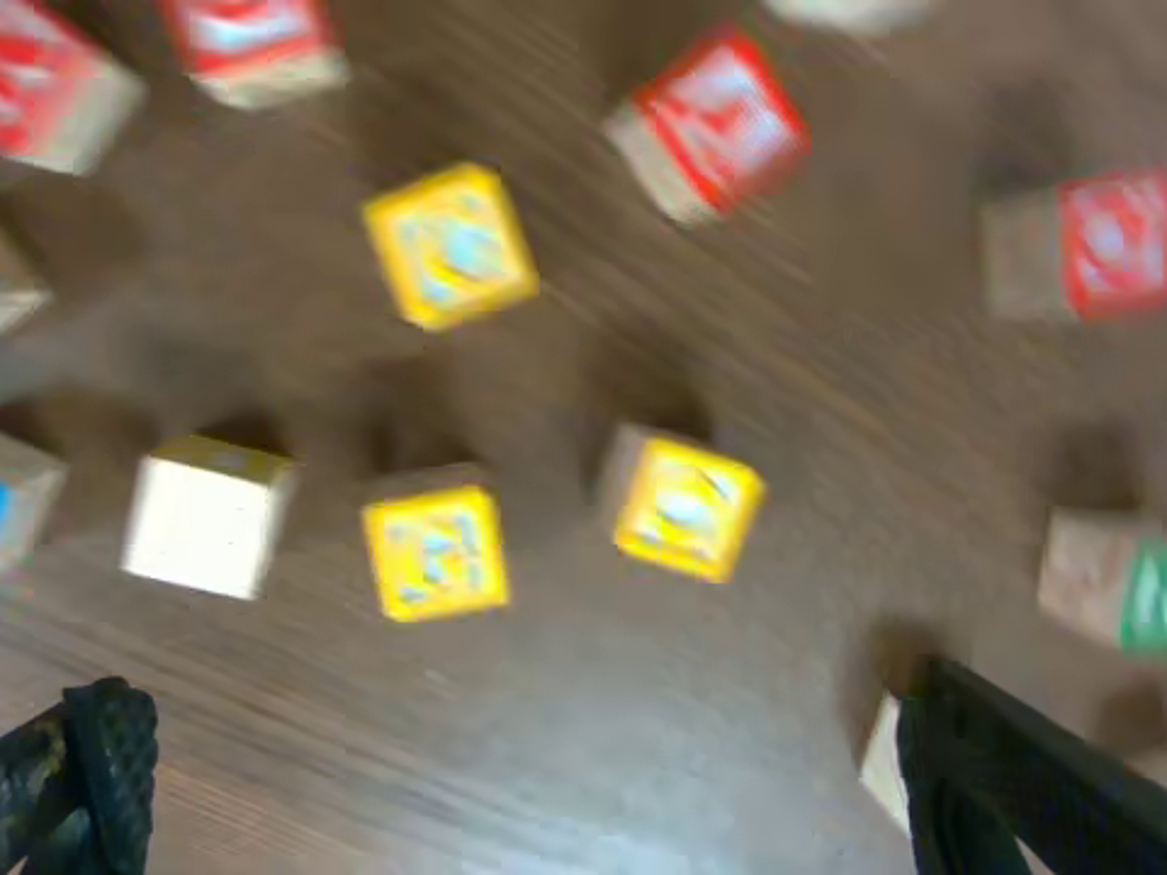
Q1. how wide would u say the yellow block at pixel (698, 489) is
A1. Approximately 0.033 m.

